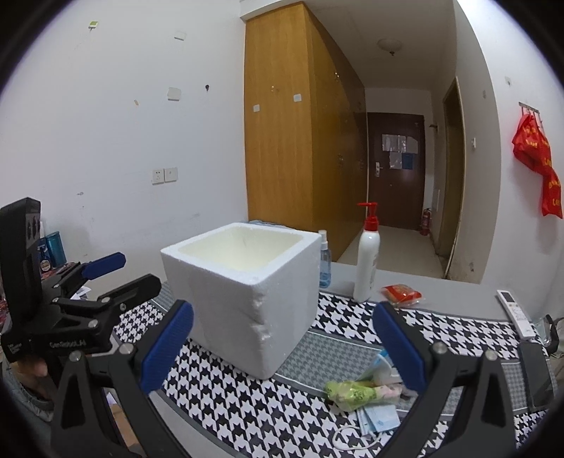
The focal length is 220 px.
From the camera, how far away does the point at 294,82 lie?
1.277m

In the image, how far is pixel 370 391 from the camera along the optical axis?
0.180m

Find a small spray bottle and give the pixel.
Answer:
(324, 264)

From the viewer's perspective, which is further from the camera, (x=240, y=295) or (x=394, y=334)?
(x=240, y=295)

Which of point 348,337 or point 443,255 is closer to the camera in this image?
point 348,337

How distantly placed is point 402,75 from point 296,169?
2720 mm

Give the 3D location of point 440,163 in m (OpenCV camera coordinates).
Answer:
(2.262, -1.086, 2.338)

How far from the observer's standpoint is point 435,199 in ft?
8.885

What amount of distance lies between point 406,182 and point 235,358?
3.858 metres

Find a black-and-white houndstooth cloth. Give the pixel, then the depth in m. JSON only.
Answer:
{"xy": [247, 398], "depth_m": 0.220}

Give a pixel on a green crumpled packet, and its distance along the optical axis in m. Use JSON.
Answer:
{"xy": [347, 391], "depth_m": 0.188}

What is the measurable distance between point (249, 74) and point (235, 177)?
927 millimetres

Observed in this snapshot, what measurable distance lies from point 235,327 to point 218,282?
0.059 m

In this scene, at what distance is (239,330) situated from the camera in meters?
0.228

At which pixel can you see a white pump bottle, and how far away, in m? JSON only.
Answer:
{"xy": [367, 264], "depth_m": 0.386}

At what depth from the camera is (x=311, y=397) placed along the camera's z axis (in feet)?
0.725

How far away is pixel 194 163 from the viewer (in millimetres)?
1275

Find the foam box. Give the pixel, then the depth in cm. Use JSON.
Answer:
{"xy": [243, 292], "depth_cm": 20.3}

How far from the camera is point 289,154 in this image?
1492 mm

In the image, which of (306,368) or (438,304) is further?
(438,304)

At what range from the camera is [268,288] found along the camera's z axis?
210 millimetres

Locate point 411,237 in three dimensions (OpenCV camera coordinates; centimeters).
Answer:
(203.7, -3.0, 298.7)
